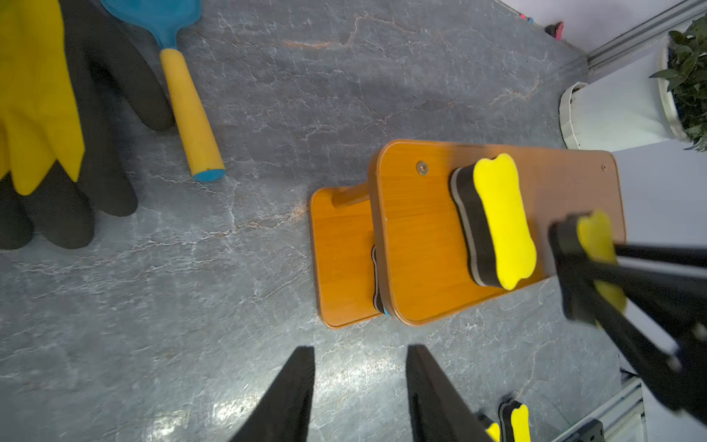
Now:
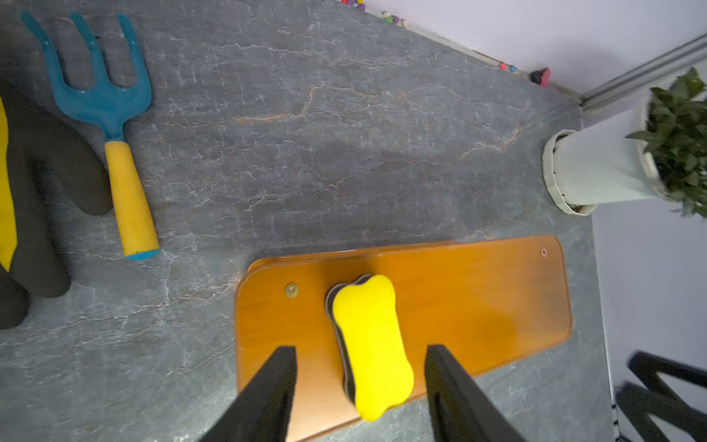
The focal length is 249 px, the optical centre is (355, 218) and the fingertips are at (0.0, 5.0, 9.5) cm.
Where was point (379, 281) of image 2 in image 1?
[506, 158]
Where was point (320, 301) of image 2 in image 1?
[445, 183]
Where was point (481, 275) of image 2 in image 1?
[562, 179]
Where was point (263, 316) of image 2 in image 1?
[401, 191]
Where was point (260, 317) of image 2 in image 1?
[399, 191]
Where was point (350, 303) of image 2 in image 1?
[488, 174]
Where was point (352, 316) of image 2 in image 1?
[490, 187]
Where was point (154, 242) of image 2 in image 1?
[220, 163]
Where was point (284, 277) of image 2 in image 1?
[415, 155]
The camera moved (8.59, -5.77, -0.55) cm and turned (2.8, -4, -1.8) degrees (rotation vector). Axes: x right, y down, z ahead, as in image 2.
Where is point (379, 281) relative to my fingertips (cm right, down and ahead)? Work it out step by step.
In image 1: (506, 158)
Lens distortion: small
Without the rotation = (506, 158) rotated by (-2.8, 4, 1.8) degrees = (531, 173)
Disparity in x = 531 − 379 = 152 px
Pixels from centre = 531 − 355 = 176 px
Depth = (focal length × move right − pixels from centre × move ahead) / disparity = (249 × 8.59 − 176 × (-0.55)) / 152 = (2138.91 − (-96.8)) / 152 = 2235.71 / 152 = 14.7 cm
Right of the camera ≈ 1.4 cm
Down from the camera ≈ 3.5 cm
Offset = (right, down, depth) − fingertips = (1.4, 3.5, 14.7) − (0.0, 5.0, 9.5) = (1.4, -1.5, 5.2) cm
Between the fingers? no
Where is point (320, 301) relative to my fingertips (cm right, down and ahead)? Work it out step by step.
In image 1: (445, 183)
Lens distortion: small
Without the rotation = (445, 183) rotated by (-2.8, 4, 1.8) degrees = (466, 198)
Disparity in x = 466 − 320 = 146 px
Pixels from centre = 466 − 355 = 111 px
Depth = (focal length × move right − pixels from centre × move ahead) / disparity = (249 × 8.59 − 111 × (-0.55)) / 146 = (2138.91 − (-61.05)) / 146 = 2199.96 / 146 = 15.1 cm
Right of the camera ≈ -2.1 cm
Down from the camera ≈ 4.7 cm
Offset = (right, down, depth) − fingertips = (-2.1, 4.7, 15.1) − (0.0, 5.0, 9.5) = (-2.1, -0.3, 5.6) cm
Between the fingers? no
